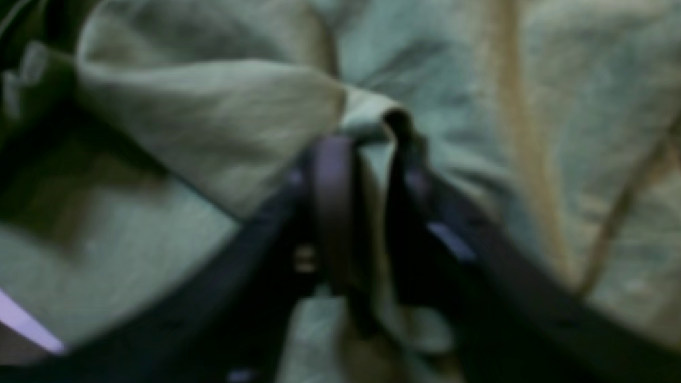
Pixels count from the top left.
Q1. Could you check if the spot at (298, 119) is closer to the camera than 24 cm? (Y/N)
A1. Y

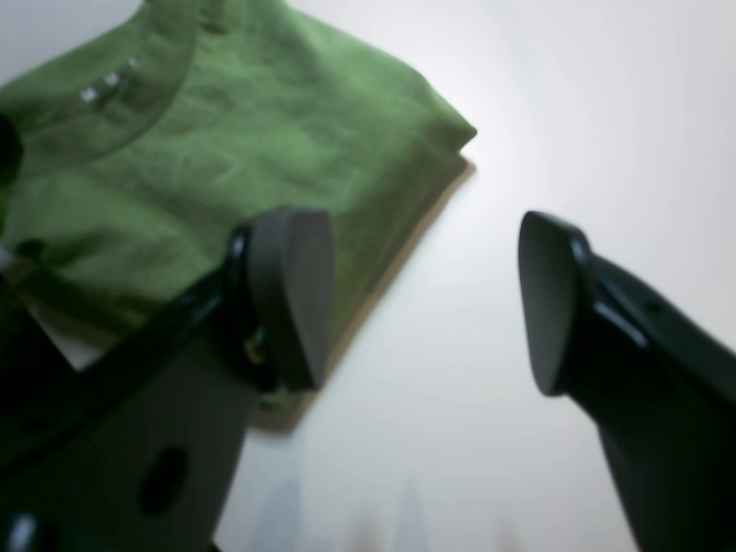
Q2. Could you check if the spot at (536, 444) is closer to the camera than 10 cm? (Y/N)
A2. N

